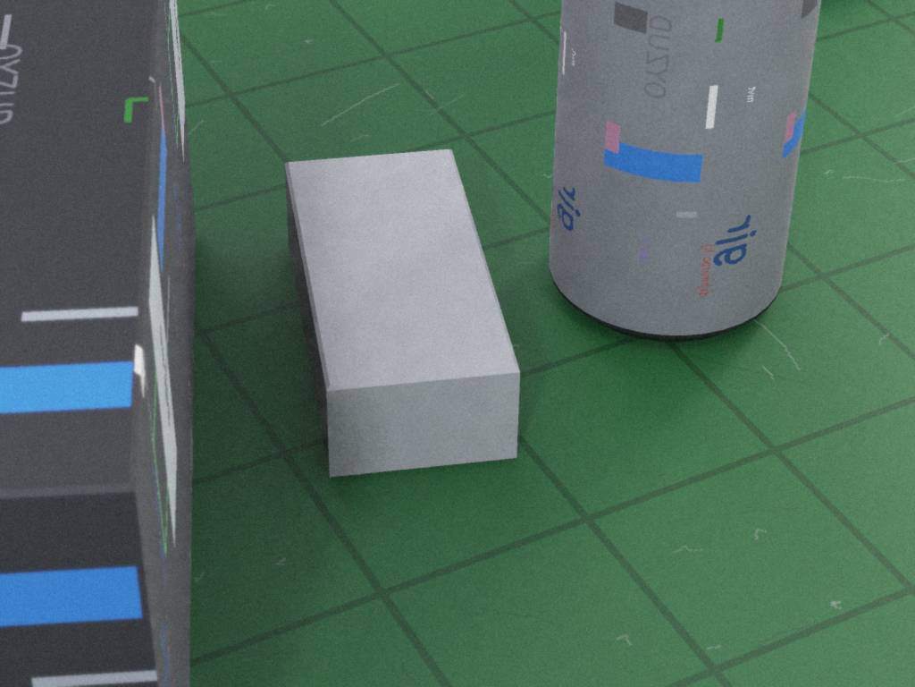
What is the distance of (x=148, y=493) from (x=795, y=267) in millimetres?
221

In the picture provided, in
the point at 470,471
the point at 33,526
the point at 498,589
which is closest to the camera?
the point at 33,526

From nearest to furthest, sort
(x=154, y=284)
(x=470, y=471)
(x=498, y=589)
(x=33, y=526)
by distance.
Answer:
(x=33, y=526) → (x=154, y=284) → (x=498, y=589) → (x=470, y=471)

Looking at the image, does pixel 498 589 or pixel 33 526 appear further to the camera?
pixel 498 589

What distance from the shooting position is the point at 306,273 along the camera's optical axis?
0.418 metres

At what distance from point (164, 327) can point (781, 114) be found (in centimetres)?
14.2

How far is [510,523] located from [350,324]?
0.170ft

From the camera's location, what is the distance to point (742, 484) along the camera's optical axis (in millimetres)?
403

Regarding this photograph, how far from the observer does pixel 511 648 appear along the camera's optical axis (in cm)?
36.7

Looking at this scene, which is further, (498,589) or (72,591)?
(498,589)

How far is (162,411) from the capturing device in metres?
0.320

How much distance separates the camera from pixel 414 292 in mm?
412

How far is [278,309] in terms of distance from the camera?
44.7 cm

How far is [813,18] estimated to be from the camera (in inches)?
15.79

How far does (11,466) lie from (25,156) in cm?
7.5

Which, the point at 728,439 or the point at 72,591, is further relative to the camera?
the point at 728,439

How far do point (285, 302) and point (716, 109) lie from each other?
0.362 feet

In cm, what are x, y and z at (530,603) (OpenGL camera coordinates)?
(1.4, -4.9, -37.6)

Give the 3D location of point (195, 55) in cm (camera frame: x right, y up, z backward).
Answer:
(-7.1, 7.8, -53.5)

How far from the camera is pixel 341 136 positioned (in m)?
0.504

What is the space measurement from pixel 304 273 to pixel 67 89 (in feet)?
0.307

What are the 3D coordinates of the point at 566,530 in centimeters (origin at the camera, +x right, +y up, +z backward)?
(2.1, -3.7, -39.2)

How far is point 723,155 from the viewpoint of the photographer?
1.330 feet
